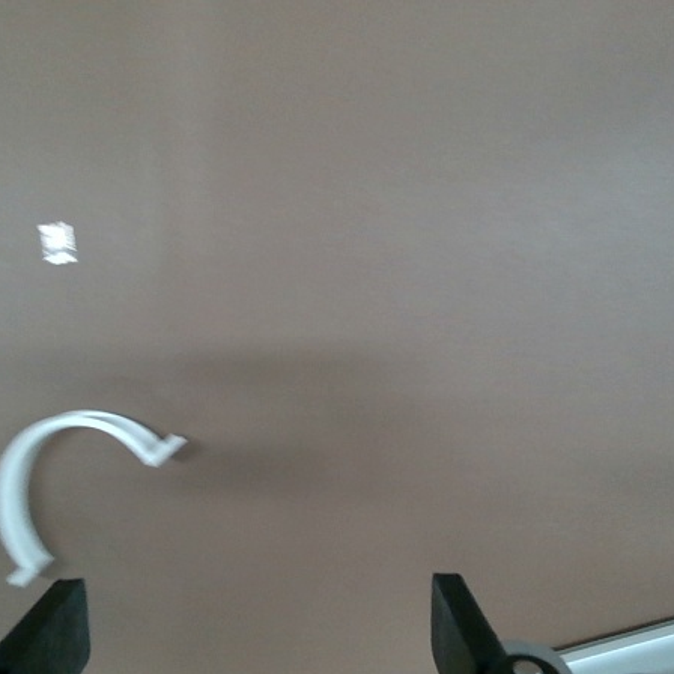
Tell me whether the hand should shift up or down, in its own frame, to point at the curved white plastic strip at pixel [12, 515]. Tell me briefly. You'd move down.
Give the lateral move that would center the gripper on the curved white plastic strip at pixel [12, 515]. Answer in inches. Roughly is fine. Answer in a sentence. Taken left-right from the claw, the curved white plastic strip at pixel [12, 515] is located 9 in to the left.
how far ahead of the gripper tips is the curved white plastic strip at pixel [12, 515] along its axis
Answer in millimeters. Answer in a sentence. In the pointing direction, the distance still to close between the jaws and the curved white plastic strip at pixel [12, 515] is 332 mm.
